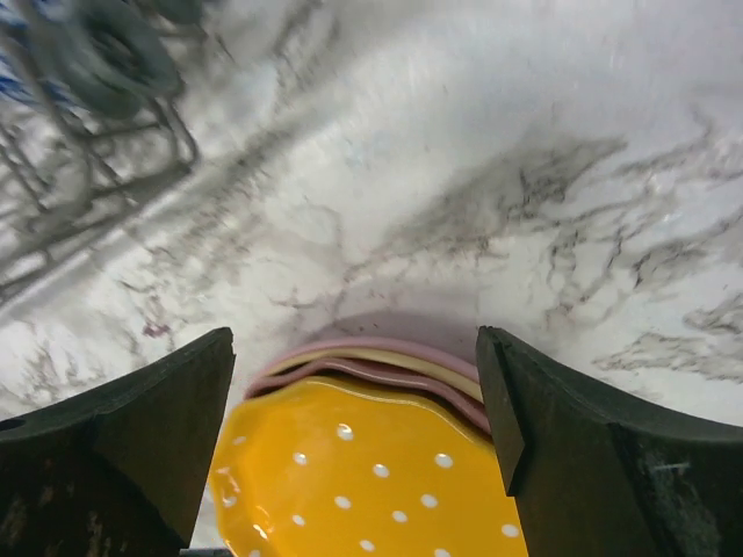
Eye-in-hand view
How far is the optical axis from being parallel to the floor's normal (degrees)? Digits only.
32
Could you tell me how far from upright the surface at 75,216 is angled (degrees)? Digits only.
90
